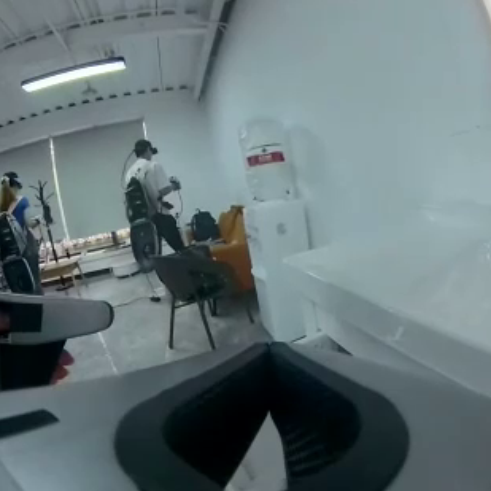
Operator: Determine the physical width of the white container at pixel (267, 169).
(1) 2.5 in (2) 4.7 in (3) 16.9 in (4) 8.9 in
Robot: 4
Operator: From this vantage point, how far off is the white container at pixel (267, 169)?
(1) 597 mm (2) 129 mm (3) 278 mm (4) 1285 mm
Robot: 4
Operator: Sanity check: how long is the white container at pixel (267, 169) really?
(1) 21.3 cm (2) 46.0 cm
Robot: 2
